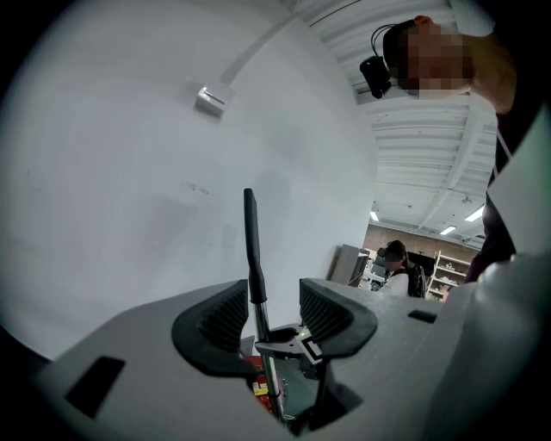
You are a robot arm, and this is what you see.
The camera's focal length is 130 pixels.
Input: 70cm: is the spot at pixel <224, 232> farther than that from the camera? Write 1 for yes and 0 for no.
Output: 0
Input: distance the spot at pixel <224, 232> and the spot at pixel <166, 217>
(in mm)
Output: about 177mm
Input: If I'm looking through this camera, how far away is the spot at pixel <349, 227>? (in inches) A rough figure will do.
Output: about 44in
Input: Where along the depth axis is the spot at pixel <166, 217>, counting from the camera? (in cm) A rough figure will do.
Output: about 29cm
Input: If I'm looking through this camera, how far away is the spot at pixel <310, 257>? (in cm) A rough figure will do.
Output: about 76cm
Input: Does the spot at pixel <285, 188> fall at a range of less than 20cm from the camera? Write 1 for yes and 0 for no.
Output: 0
